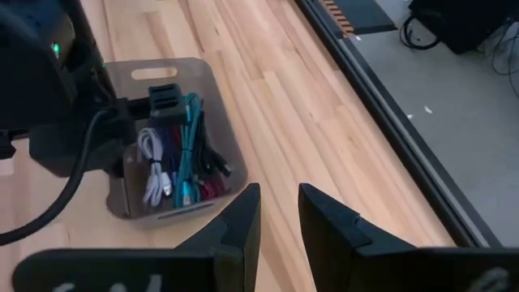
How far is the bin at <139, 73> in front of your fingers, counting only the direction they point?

343 mm more.

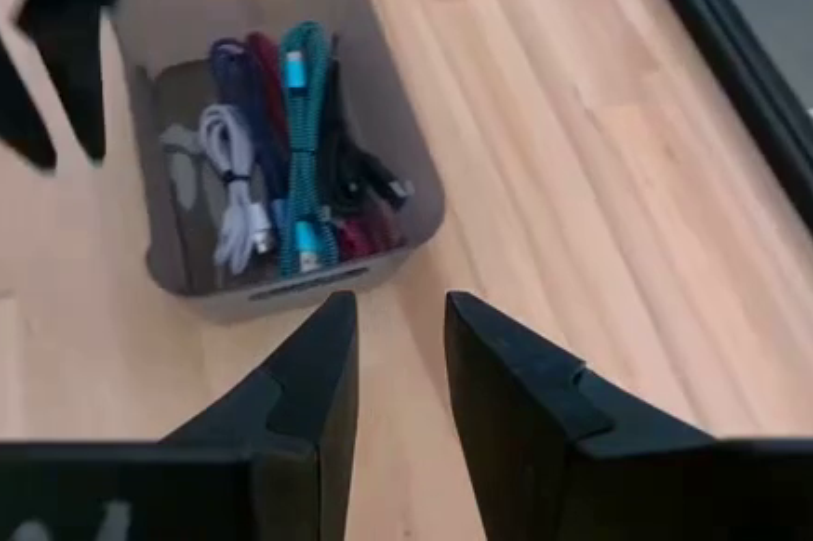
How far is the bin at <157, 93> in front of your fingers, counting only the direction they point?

288 mm more.

